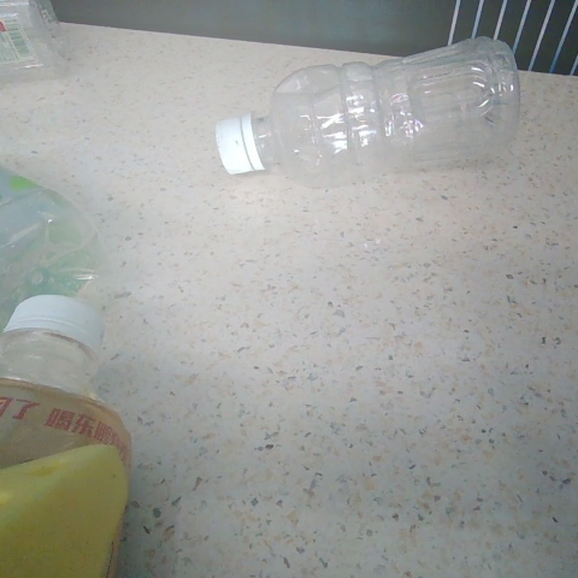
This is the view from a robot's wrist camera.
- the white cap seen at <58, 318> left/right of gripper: left
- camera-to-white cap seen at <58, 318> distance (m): 0.16
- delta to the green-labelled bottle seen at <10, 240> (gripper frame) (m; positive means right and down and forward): [-0.12, -0.02, 0.09]
